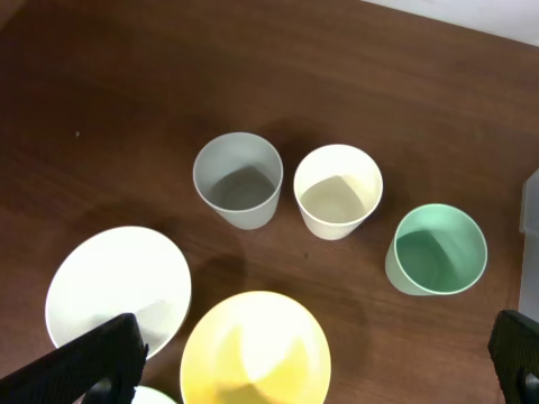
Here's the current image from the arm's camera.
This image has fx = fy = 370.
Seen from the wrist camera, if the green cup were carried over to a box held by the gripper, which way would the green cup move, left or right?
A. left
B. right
A
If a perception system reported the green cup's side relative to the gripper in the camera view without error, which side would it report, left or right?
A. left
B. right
B
